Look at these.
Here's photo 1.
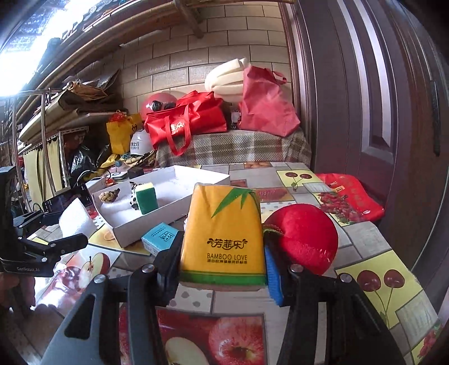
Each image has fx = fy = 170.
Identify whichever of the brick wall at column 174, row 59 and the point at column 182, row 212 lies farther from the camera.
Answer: brick wall at column 174, row 59
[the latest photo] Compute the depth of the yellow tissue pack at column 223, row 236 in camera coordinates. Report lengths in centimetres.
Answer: 10.0
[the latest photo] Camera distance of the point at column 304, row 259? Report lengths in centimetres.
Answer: 8.9
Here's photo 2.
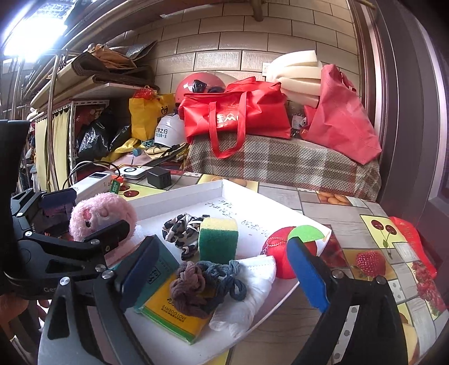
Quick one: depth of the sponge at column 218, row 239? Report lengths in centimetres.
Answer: 18.1
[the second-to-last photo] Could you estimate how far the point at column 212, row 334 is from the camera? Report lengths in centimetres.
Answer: 12.5
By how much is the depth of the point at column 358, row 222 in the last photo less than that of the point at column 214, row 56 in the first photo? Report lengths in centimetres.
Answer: 59.6
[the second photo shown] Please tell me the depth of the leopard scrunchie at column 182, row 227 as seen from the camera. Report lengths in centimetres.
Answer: 22.3
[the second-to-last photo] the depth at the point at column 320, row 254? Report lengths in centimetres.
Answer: 8.8
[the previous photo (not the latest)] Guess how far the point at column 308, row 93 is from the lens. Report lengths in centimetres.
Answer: 67.5
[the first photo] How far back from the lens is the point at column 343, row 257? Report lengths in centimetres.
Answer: 19.2
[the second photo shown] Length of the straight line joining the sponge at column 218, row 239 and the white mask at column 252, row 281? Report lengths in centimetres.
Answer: 5.9
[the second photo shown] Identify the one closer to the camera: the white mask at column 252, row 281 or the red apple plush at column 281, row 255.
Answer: white mask
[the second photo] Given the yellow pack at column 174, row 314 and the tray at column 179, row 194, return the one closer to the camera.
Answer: yellow pack
